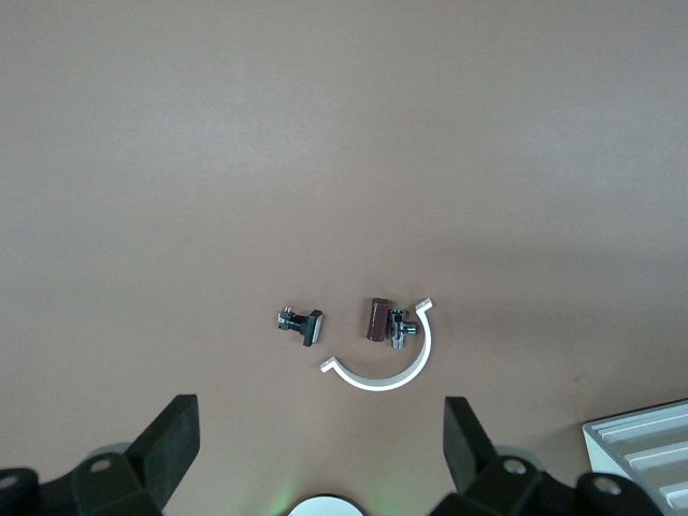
Prompt: Looking at this photo, what's the depth of the spot at (169, 43)? Answer in cm.
Response: 58.6 centimeters

Prompt: depth from camera for the spot at (411, 104)
Answer in cm.
Response: 58.7 centimeters

Prompt: Measure how far the spot at (197, 467) and the spot at (361, 247) are from each other. Answer in cm.
Response: 47.1 centimeters

Prompt: Tell me if the spot at (330, 82) is nearer to the camera than 28 centimeters.
Response: nope

Prompt: distance the spot at (43, 102) and the spot at (448, 286)
Answer in cm.
Response: 66.0 centimeters

Prompt: Report the point-to-point distance between the spot at (169, 43) and the spot at (411, 104). Answer in cm.
Response: 35.4 centimeters

Prompt: Distance from camera: which is greater, the spot at (43, 102) or the spot at (197, 467)?
Response: the spot at (197, 467)

Prompt: At what distance from the camera does the spot at (361, 247) appear? Answer in cm.
Response: 62.7 centimeters

